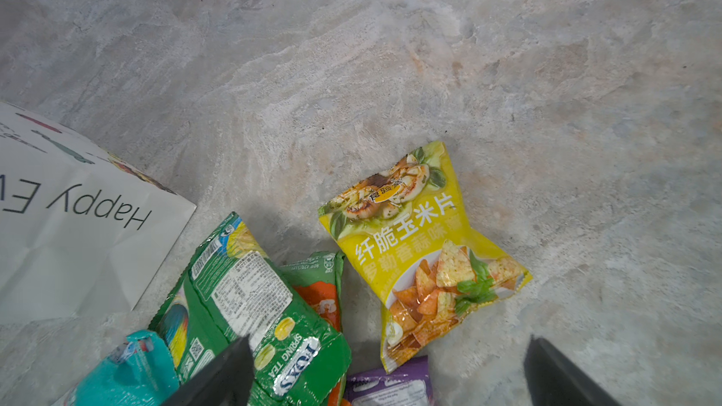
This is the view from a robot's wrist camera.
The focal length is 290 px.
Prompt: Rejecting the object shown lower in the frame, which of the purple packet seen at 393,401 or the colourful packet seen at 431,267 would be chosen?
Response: The colourful packet

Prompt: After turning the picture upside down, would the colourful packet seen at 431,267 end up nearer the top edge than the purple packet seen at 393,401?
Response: No

